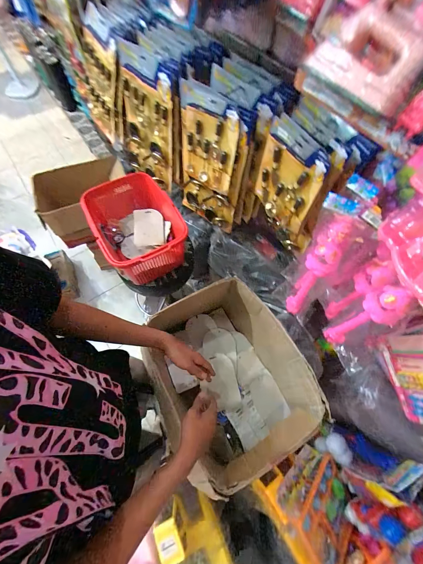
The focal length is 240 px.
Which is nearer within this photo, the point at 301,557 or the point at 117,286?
the point at 301,557

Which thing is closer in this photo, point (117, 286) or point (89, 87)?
point (89, 87)

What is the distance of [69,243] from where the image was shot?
1.412 metres

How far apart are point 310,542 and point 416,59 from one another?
1.281 metres

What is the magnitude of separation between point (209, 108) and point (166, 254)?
0.492 meters

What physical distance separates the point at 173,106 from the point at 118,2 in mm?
495

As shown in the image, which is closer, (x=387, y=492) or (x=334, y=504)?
(x=387, y=492)

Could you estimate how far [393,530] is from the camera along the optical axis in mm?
698

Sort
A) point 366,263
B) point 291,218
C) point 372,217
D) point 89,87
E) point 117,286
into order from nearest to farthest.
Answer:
point 372,217, point 366,263, point 291,218, point 89,87, point 117,286

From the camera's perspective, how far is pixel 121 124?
1.143 metres

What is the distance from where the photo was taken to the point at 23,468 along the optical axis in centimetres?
24.3

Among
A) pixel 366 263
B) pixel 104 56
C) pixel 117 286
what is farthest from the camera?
pixel 117 286

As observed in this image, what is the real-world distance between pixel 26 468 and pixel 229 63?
1.067m

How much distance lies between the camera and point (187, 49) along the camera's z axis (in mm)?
824

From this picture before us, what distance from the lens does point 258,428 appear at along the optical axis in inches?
30.65

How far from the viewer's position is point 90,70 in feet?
3.793

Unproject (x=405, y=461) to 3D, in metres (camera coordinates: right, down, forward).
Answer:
(0.585, 0.542, 0.735)

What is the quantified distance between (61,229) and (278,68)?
48.29 inches

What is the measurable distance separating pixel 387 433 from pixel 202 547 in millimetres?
773

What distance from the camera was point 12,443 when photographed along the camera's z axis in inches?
9.29

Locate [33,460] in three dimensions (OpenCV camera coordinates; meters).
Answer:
(-0.189, 0.190, 0.259)

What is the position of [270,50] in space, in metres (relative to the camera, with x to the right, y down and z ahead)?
(0.170, -0.668, 0.704)

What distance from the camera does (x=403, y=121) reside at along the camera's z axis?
0.322 m
